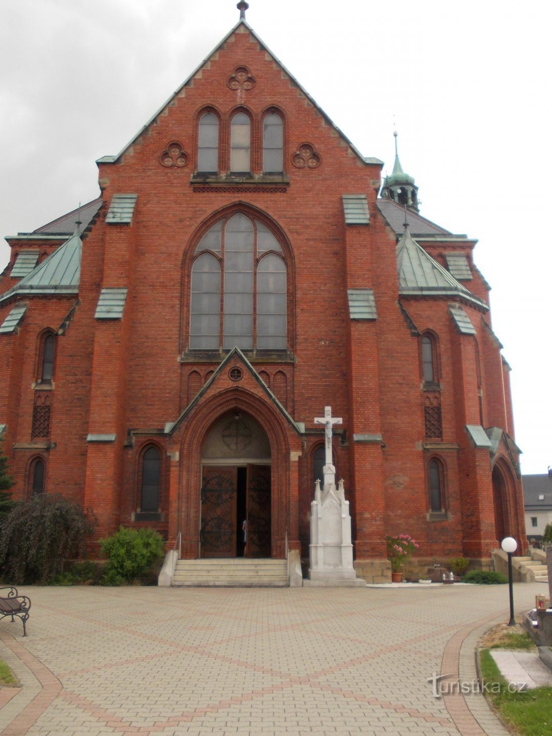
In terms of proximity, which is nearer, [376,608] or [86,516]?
[376,608]

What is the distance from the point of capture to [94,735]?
6.36 m

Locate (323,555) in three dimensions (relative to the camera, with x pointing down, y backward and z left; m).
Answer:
(5.23, -19.80, -1.32)

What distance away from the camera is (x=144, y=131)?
80.5 ft

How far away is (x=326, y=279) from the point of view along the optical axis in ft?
77.3

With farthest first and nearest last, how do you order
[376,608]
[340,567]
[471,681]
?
[340,567] → [376,608] → [471,681]

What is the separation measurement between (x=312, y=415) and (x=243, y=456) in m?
2.54

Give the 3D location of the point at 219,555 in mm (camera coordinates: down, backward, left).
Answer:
(5764, -21759, 1736)

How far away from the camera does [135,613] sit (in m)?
14.1

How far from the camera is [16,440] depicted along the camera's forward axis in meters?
23.3

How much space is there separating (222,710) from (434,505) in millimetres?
17517

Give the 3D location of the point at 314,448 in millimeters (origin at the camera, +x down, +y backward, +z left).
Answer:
(2563, -22495, -1225)

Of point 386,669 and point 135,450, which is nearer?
point 386,669

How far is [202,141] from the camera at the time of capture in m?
24.8

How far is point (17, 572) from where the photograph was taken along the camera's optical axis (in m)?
19.5

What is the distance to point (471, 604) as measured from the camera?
15.9m

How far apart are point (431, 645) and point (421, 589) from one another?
9.06 metres

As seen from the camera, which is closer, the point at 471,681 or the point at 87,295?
the point at 471,681

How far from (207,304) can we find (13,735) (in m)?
18.2

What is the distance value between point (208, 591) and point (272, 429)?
5433mm

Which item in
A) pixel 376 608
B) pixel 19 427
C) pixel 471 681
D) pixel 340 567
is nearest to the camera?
pixel 471 681

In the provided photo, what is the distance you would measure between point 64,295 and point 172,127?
273 inches

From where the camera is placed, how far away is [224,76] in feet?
82.6
